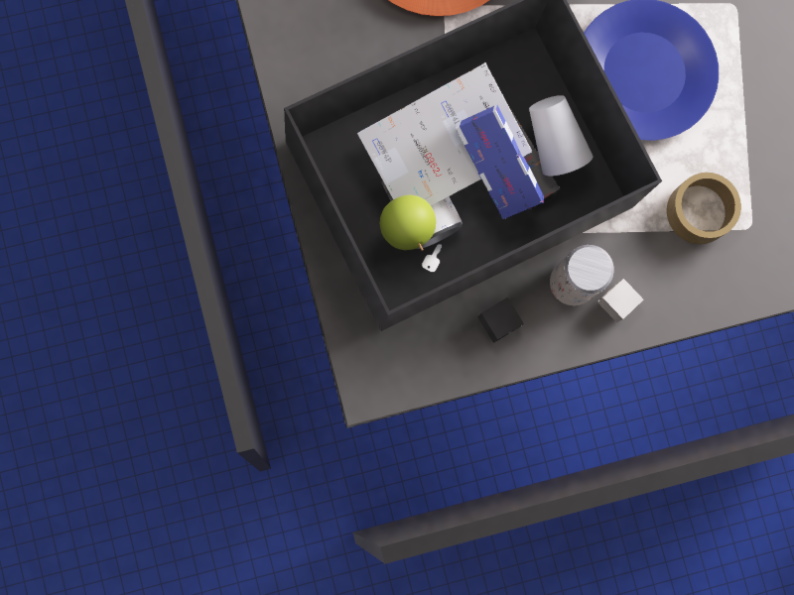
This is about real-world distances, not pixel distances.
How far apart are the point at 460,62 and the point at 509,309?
368 millimetres

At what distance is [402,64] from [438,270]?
0.955 ft

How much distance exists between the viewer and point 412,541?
1631mm

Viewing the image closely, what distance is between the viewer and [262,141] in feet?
8.57

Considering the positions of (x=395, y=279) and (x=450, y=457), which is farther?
(x=450, y=457)

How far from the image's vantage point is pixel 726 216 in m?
2.02

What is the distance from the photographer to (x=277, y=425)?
99.99 inches

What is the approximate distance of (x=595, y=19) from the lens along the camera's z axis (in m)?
2.03

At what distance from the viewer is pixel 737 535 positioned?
8.419ft

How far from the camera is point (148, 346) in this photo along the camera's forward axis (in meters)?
2.54

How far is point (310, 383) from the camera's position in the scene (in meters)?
2.56

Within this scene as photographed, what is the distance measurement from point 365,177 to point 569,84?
318 mm

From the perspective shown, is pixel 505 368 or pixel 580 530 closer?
pixel 505 368

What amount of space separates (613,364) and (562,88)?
72.4 cm

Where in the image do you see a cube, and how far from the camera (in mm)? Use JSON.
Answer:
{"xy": [620, 300], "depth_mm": 1954}

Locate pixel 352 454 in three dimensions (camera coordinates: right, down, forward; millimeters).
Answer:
(-79, 282, 2541)

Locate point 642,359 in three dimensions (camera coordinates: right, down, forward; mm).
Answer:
(450, 114, 2601)

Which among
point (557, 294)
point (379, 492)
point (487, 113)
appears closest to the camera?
point (487, 113)
